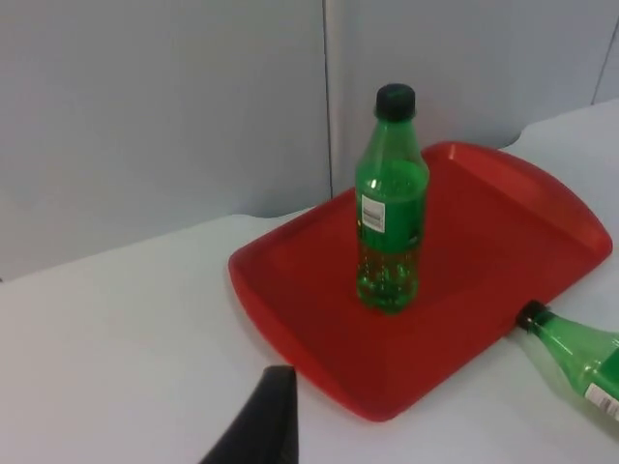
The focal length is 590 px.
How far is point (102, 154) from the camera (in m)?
0.600
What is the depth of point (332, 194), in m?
0.764
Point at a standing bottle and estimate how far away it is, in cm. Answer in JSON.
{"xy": [391, 209], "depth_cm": 48.9}
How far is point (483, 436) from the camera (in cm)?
50.9
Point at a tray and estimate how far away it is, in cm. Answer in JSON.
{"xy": [484, 223], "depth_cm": 68.5}
